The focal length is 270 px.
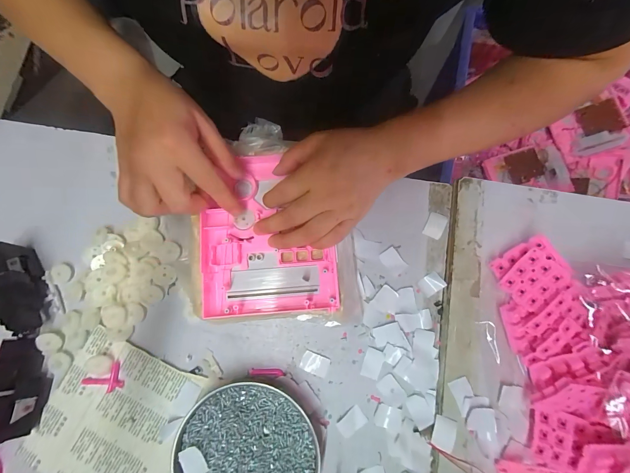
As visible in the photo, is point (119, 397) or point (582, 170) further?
point (582, 170)

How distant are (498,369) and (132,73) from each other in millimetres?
437

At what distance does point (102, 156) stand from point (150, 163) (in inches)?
6.76

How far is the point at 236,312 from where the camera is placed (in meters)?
0.270

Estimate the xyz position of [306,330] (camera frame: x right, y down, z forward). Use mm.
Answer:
(-10, 102, 299)

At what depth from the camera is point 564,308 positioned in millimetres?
263

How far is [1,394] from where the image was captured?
0.863ft

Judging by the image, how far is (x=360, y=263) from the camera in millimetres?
311

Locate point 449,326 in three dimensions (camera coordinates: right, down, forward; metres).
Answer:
(0.141, 0.095, 0.287)

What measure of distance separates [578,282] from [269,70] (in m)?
0.343

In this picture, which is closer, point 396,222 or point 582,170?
point 396,222

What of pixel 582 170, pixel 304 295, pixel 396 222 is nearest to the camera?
pixel 304 295

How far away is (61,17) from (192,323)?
1.001ft

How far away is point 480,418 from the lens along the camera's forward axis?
26.6 centimetres

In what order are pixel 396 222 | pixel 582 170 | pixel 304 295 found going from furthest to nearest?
pixel 582 170 > pixel 396 222 > pixel 304 295

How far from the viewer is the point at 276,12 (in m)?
0.196

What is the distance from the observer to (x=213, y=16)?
0.659 feet

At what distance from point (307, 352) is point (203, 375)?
0.371ft

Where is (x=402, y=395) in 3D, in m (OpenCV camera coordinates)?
(0.091, 0.165, 0.285)

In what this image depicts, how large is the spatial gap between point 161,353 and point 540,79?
473 millimetres

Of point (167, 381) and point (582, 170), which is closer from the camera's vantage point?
point (167, 381)

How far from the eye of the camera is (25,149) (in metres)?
0.342

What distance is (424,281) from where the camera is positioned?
30.7cm
